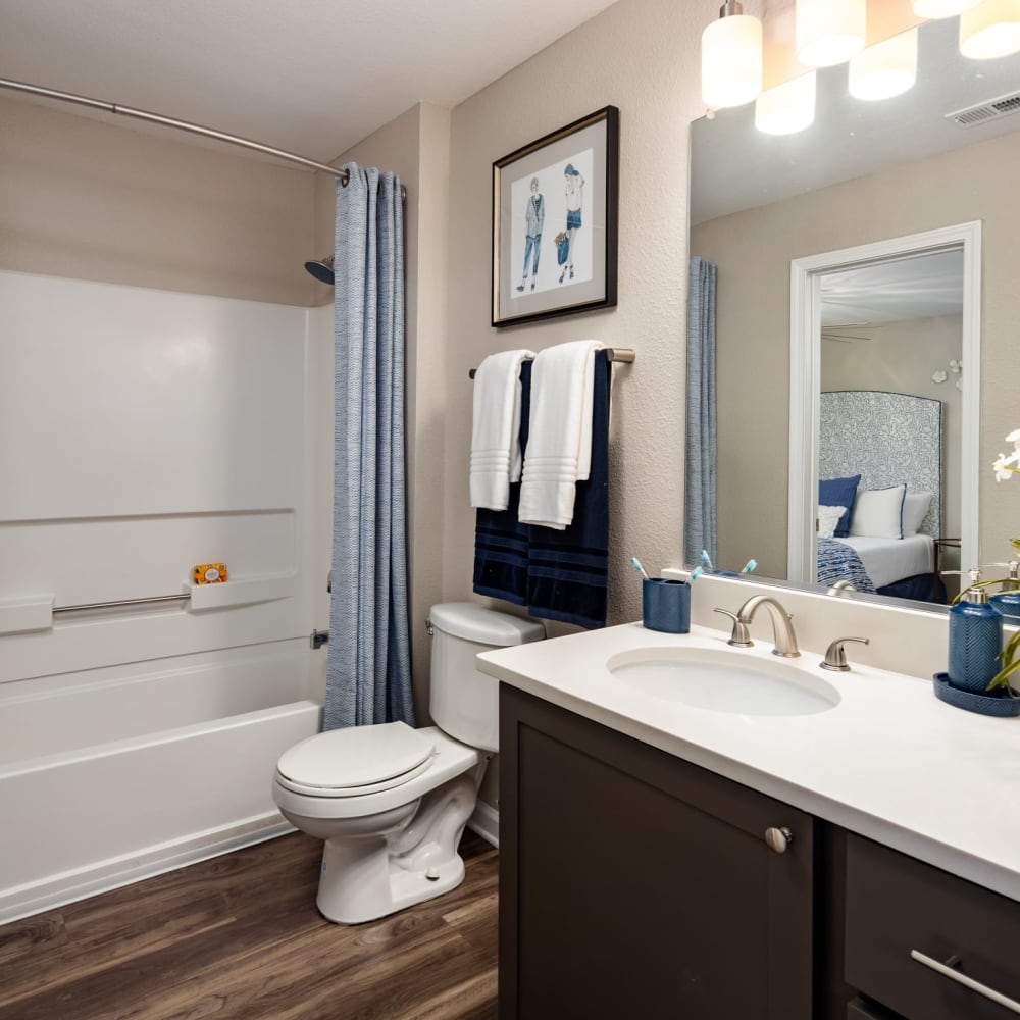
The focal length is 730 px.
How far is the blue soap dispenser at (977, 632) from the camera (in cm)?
111.7
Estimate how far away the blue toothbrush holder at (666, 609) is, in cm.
160.4
